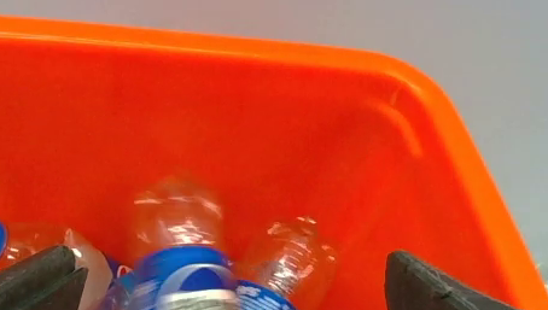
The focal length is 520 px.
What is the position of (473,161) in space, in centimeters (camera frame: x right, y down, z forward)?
(10.3, 0.4, 27.6)

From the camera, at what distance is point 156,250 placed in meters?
0.32

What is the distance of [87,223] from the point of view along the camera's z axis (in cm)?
35.6

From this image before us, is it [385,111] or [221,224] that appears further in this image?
[221,224]

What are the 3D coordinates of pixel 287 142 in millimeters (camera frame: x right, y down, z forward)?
(8, -7, 335)

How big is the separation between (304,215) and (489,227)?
0.15m

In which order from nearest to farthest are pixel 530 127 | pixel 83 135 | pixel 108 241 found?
pixel 83 135 < pixel 108 241 < pixel 530 127

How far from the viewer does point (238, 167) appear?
343 mm

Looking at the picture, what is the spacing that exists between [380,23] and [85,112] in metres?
0.26

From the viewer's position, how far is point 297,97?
311mm

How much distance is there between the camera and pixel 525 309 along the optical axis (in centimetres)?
22.2

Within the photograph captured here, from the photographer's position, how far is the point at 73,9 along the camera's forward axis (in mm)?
429

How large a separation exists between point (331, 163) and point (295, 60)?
8.3 cm

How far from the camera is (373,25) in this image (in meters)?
0.44

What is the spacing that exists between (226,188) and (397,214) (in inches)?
4.55

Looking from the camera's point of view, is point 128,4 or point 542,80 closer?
point 128,4

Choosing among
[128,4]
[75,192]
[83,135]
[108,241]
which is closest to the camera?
[83,135]

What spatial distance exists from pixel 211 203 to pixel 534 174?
1.297 feet

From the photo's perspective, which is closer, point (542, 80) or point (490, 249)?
point (490, 249)

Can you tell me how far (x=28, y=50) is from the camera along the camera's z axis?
0.854 feet

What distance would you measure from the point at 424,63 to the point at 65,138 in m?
0.31

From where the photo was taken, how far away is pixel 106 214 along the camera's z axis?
0.35 m

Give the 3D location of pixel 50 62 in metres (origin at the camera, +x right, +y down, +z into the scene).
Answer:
(-0.115, -0.048, 0.267)
